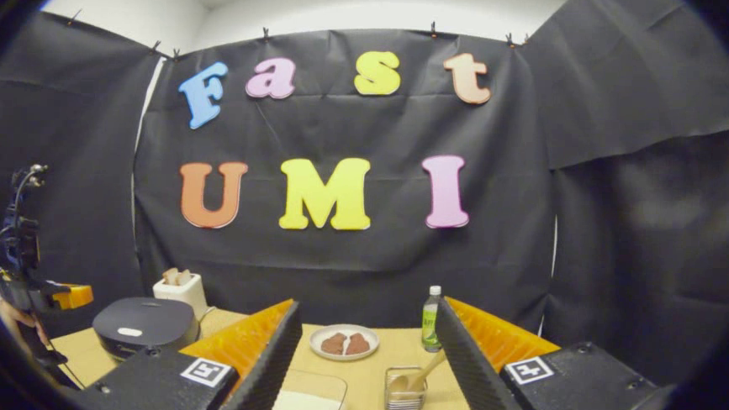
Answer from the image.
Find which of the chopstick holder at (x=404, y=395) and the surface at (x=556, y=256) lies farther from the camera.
The surface at (x=556, y=256).
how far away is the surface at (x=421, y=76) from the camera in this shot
1.012 m.
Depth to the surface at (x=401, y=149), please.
1.005 m.
